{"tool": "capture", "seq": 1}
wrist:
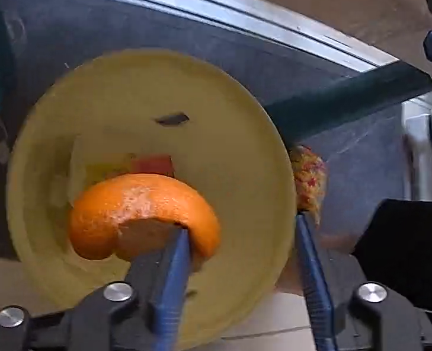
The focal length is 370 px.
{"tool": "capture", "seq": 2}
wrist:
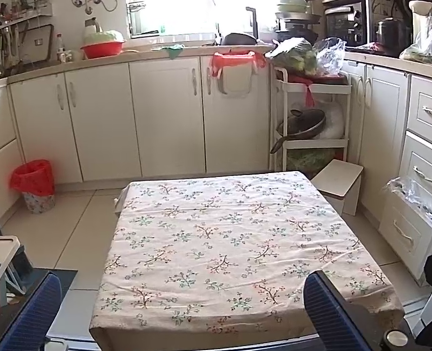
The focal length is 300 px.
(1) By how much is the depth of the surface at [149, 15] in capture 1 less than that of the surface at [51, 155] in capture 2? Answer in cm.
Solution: 106.9 cm
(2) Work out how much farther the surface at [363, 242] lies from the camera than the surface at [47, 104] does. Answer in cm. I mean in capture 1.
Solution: 16.7 cm
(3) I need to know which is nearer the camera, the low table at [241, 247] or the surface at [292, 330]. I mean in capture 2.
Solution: the surface at [292, 330]
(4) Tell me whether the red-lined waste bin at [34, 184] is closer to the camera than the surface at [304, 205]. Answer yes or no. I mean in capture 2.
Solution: no
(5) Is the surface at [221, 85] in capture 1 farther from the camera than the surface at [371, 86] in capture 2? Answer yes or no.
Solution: no
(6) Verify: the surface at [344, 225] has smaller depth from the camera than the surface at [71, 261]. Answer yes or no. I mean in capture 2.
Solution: yes
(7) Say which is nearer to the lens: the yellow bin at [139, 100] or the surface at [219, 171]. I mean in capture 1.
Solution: the yellow bin at [139, 100]
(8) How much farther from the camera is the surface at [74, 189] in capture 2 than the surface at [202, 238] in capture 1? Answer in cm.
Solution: 158.4 cm
